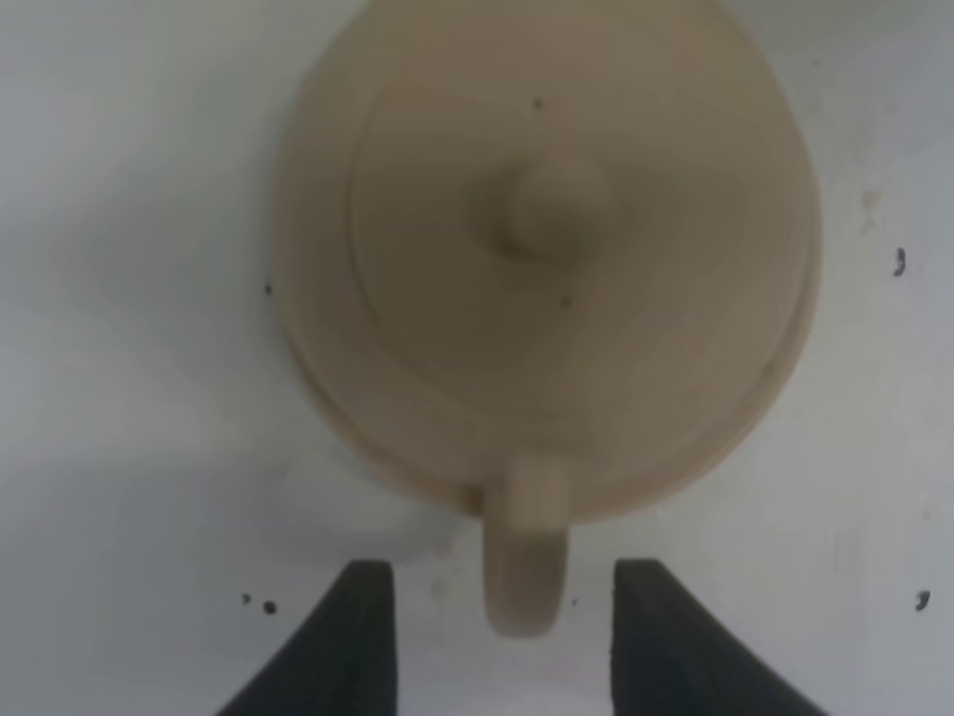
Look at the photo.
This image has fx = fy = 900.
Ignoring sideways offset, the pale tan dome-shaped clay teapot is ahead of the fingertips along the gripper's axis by 2 inches.
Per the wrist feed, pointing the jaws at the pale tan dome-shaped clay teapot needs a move up.
